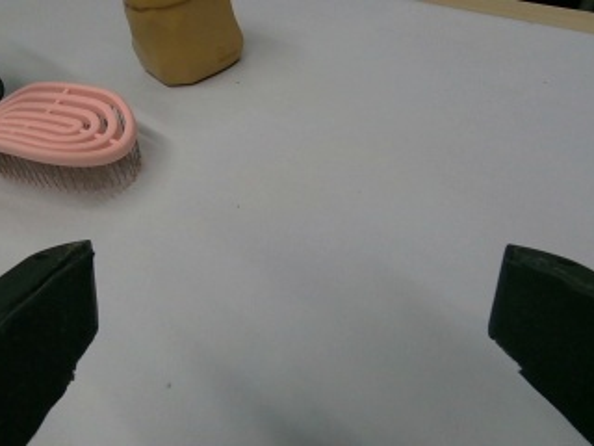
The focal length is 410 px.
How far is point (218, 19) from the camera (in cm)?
28.9
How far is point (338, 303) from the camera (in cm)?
17.2
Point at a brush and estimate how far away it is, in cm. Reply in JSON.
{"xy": [51, 138], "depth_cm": 22.9}
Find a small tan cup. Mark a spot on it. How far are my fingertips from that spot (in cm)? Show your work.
Where the fingertips would meet: pixel (283, 246), depth ~ 11.2 cm
Small tan cup: pixel (188, 41), depth ~ 28.3 cm
Forward = object depth - fingertip depth = 28.3 - 11.2 = 17.1 cm
Right of the fingertips ~ -5.3 cm
Down from the fingertips ~ -13.4 cm
Total distance = sqrt(forward**2 + right**2 + down**2) = sqrt(17.1**2 + (-5.3)**2 + (-13.4)**2) = 22.4 cm
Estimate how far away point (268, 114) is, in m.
0.27
